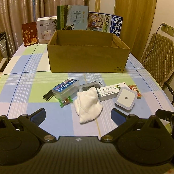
1. If I'm looking through this camera, how far away is the dark flat stick @ (47, 95)?
About 12.3 inches
2. What's the range from the camera to the crumpled white cloth @ (87, 104)?
About 10.6 inches
3. How far away does the surface at (139, 127) sit from the point where this was shot?
About 3.2 inches
